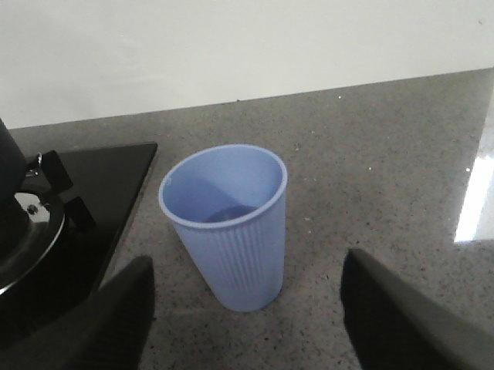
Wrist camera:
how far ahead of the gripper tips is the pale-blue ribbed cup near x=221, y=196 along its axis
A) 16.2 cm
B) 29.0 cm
A
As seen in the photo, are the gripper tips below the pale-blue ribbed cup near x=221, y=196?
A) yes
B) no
A
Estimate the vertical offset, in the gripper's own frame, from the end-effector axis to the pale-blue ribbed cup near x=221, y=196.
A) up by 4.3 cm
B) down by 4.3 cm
B
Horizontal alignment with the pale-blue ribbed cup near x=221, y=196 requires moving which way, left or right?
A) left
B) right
A
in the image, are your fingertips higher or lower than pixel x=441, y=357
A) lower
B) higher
B
